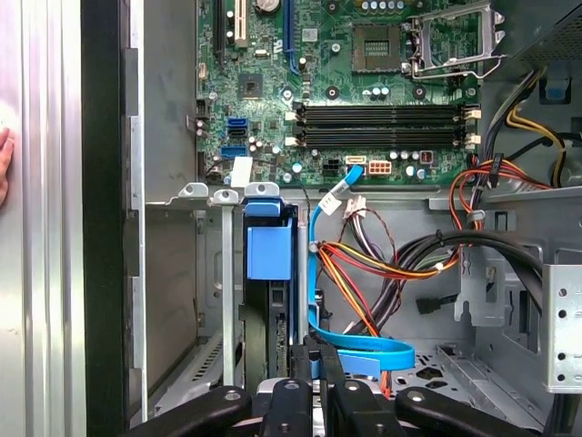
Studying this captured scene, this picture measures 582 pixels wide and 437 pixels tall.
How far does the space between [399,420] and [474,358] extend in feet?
0.810

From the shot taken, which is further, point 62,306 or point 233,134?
point 62,306

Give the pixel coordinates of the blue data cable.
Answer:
(359,344)

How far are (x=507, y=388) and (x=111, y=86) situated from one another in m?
0.312

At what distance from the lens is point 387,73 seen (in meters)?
0.309

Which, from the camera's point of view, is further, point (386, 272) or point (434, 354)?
point (434, 354)

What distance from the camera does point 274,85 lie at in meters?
0.315

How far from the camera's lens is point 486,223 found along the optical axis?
28.7 centimetres

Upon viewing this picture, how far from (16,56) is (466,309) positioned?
0.469 meters

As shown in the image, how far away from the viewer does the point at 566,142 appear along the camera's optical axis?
0.311 meters

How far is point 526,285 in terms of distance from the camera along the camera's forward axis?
0.709 ft

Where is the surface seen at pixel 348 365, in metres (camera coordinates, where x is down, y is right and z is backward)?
(0.076, 0.031, -0.193)

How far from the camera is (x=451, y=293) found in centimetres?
32.5

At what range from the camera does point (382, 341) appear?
0.216 meters

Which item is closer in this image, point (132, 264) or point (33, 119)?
point (132, 264)

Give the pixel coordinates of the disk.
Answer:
(270, 250)

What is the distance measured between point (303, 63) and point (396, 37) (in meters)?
0.084

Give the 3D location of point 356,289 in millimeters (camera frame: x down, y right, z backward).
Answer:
(48, 47, -261)

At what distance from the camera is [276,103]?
31.5 cm
